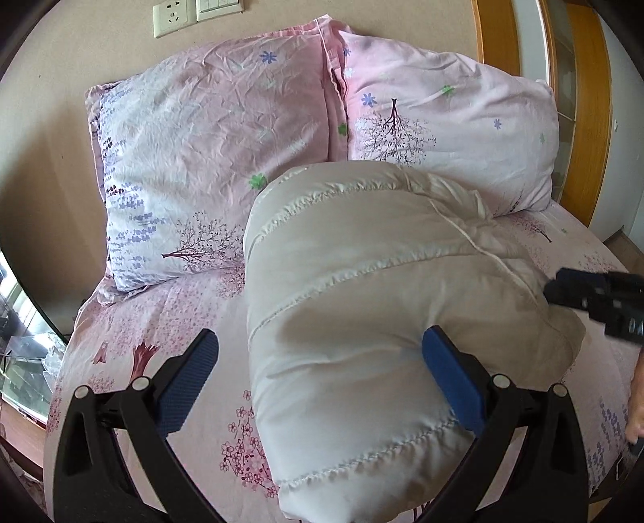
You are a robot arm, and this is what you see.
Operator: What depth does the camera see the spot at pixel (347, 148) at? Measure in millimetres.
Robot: 380 mm.
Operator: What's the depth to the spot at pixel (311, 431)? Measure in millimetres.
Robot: 82 mm.
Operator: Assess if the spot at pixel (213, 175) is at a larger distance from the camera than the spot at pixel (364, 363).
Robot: Yes.
